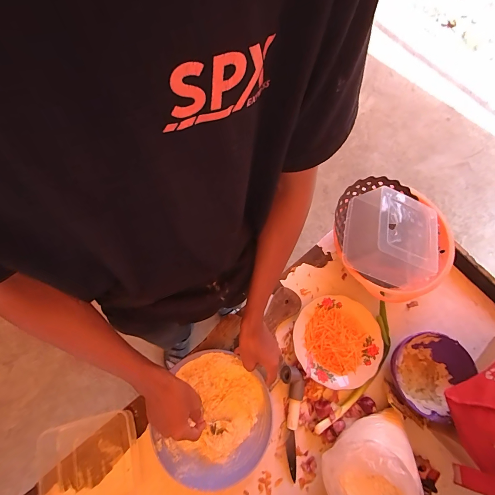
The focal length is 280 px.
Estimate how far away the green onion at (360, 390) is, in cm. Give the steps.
Edges: (385, 302), (316, 434)
Real span ≈ 30.4 cm
Span in pixels = sqrt((385 - 316)^2 + (434 - 302)^2) = 149 px
Depth = focal length * real span / span in pixels = 280 * 30.4 / 149 = 57.1 cm
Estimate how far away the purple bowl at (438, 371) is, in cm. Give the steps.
Edges: (402, 340), (471, 377)
Real span ≈ 15.6 cm
Span in pixels = sqrt((471 - 402)^2 + (377 - 340)^2) = 78 px
Depth = focal length * real span / span in pixels = 280 * 15.6 / 78 = 56.0 cm
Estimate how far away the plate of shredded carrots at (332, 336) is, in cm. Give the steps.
Edges: (337, 295), (337, 390)
Real span ≈ 19.6 cm
Span in pixels = 390 - 295 = 95 px
Depth = focal length * real span / span in pixels = 280 * 19.6 / 95 = 57.8 cm
